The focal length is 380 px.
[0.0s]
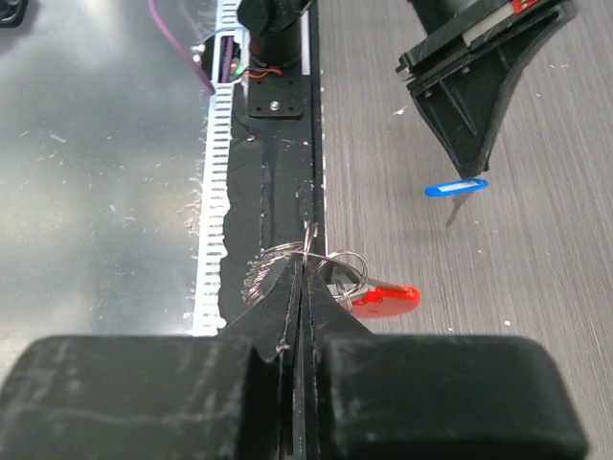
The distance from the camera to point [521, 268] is 41.0 cm.
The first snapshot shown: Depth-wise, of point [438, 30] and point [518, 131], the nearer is point [438, 30].
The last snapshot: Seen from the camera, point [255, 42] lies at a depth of 44.4 cm.
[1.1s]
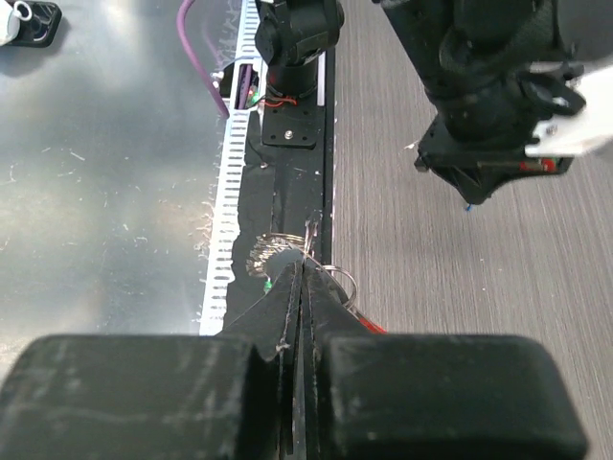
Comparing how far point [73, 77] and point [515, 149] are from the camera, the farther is point [73, 77].
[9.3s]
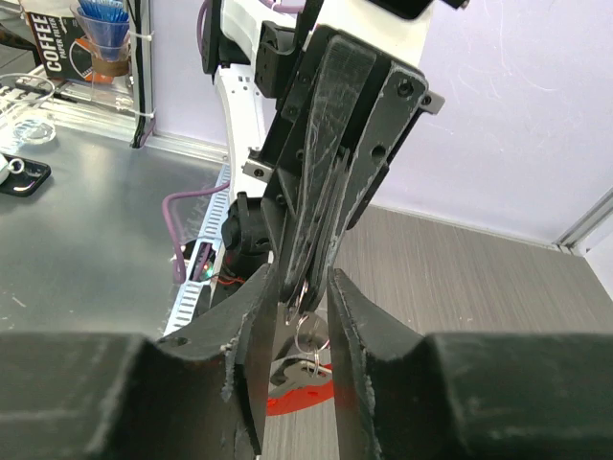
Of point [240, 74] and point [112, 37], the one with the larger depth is point [112, 37].
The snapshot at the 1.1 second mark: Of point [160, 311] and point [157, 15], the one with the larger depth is point [157, 15].
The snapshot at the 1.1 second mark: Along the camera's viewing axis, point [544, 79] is 22.9 cm out.
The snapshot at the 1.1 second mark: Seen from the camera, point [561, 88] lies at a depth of 22.2 cm.
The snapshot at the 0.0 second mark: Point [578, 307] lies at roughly 39.7 cm from the camera.
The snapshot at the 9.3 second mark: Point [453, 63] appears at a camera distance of 65.2 cm.
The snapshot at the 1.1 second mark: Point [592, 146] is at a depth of 20.3 cm.
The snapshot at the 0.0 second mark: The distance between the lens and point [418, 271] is 40.7 cm.
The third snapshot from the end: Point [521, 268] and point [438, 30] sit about 28.9 cm from each other.
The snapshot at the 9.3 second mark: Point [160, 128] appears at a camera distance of 75.7 cm.
